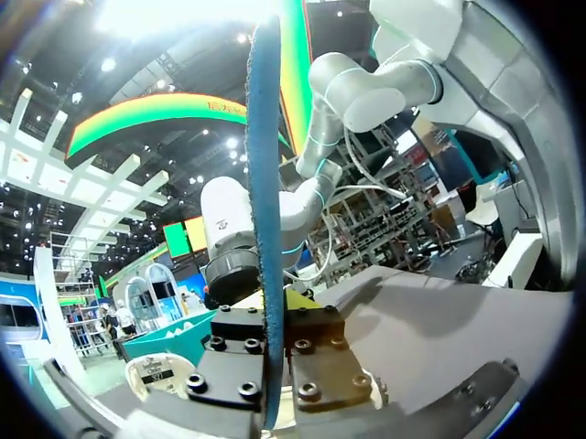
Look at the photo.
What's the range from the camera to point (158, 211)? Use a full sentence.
Looking through the camera, point (158, 211) is about 6.6 m away.
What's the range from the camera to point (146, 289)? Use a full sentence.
Looking through the camera, point (146, 289) is about 4.4 m away.
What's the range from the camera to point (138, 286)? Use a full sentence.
Looking through the camera, point (138, 286) is about 4.3 m away.
